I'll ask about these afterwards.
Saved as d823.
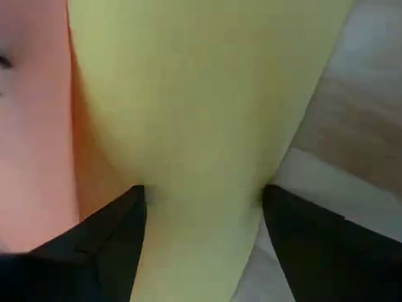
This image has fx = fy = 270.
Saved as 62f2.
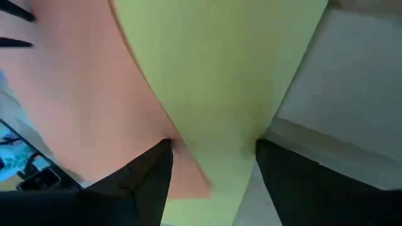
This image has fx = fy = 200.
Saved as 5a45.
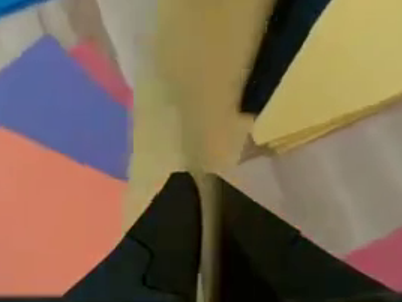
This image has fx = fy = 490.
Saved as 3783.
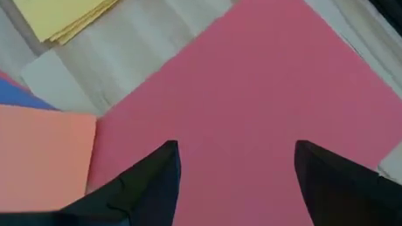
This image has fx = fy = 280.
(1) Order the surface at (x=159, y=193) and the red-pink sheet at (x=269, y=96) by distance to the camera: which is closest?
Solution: the surface at (x=159, y=193)
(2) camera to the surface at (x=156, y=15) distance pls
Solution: ~12 inches
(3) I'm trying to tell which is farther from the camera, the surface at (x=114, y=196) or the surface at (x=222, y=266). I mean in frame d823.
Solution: the surface at (x=114, y=196)
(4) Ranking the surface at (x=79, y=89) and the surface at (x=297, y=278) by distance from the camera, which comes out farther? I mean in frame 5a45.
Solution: the surface at (x=79, y=89)
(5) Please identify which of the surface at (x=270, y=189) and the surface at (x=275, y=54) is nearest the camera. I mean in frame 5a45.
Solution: the surface at (x=275, y=54)
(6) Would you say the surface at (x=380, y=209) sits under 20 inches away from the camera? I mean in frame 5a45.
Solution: yes
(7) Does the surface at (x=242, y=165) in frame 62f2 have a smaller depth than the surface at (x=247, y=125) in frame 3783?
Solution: yes
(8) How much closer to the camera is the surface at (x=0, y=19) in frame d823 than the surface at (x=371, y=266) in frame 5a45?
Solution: 8 inches
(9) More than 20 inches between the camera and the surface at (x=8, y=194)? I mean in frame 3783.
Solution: no
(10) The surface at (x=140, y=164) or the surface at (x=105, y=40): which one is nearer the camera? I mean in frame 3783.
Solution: the surface at (x=140, y=164)
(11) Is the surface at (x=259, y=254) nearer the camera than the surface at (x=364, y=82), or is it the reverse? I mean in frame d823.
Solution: the surface at (x=364, y=82)
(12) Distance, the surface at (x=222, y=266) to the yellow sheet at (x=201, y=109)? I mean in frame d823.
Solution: ~3 inches
